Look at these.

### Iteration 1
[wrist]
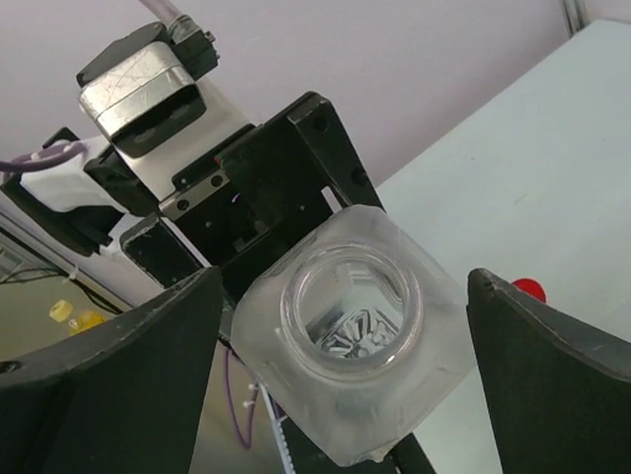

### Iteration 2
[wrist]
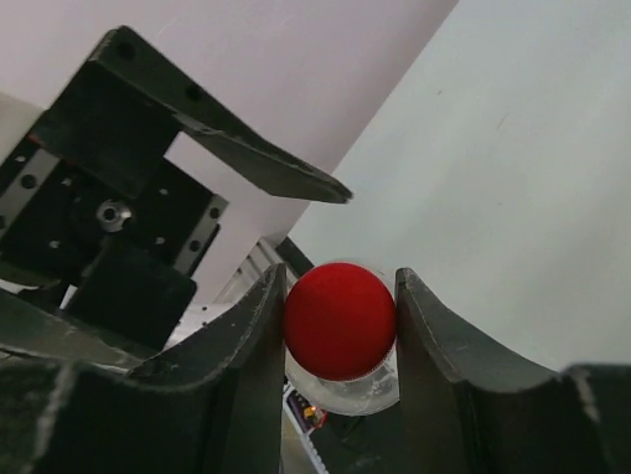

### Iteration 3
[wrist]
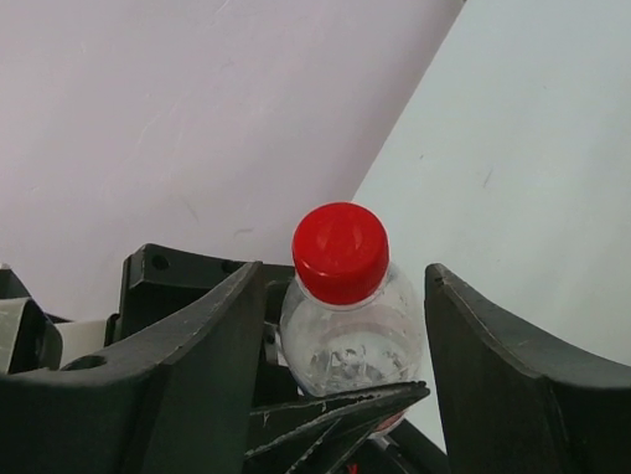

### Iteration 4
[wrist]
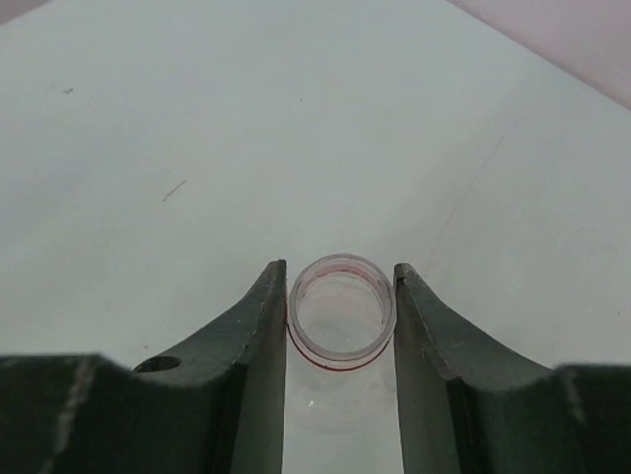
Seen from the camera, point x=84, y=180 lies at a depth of thirty-nine centimetres.
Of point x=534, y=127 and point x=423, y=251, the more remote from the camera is point x=534, y=127.
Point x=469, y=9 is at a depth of fifty-three centimetres.
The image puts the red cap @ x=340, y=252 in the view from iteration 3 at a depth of fifteen centimetres.
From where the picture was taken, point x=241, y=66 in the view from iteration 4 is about forty-six centimetres away.
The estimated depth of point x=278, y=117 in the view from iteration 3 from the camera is seventy-eight centimetres.
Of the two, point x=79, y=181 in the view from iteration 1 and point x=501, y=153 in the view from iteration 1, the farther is point x=501, y=153 in the view from iteration 1.
